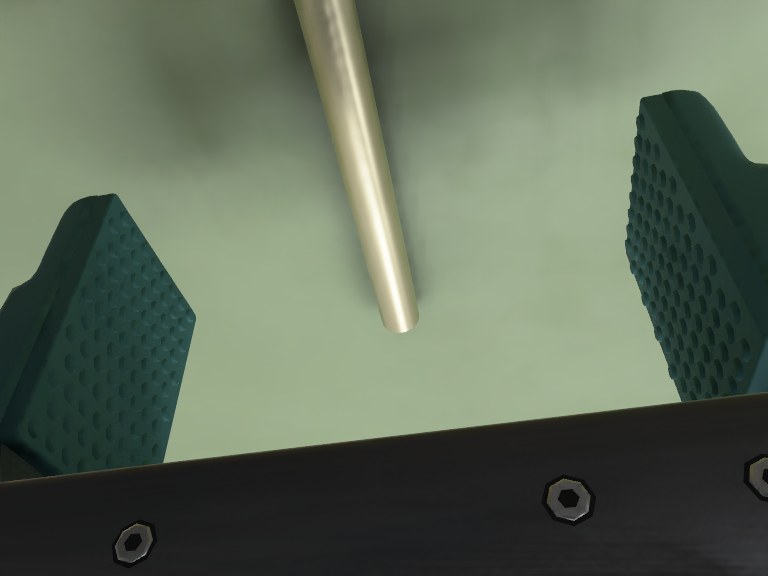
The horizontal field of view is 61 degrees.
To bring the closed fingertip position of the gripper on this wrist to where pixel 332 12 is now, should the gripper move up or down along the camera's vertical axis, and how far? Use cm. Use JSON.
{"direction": "up", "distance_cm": 4.1}

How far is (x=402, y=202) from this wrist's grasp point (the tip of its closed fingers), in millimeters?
50

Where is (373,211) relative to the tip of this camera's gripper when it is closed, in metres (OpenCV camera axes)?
(-0.003, -0.006, 0.036)

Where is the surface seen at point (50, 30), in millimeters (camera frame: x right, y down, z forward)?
(-72, -56, 143)

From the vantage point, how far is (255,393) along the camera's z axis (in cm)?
24.7

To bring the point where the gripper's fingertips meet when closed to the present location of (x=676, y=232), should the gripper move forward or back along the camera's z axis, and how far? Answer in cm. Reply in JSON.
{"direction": "back", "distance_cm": 3.0}

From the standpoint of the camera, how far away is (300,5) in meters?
0.129

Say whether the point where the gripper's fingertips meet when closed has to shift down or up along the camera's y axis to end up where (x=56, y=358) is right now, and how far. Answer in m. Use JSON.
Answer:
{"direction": "down", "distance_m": 0.024}

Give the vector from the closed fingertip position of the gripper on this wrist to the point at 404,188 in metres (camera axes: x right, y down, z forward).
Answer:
(0.005, -0.014, 0.045)

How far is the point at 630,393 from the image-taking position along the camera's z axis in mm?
251

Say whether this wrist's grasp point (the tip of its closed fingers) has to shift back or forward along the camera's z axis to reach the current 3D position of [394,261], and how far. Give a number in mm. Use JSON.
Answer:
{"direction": "forward", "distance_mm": 50}

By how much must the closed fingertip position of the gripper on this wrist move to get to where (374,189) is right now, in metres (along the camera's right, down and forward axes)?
(-0.002, -0.011, 0.031)

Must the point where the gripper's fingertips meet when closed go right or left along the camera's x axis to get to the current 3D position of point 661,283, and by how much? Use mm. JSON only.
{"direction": "right", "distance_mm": 47}

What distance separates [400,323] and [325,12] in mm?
97

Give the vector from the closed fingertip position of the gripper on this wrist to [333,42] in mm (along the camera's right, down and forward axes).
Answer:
(-10, -37, 2)

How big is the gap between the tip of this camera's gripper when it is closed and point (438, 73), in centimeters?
4.4

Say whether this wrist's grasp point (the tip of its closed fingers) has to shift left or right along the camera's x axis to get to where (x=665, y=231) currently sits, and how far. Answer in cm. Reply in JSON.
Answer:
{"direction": "right", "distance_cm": 4.5}

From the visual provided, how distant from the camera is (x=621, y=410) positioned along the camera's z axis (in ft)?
0.216
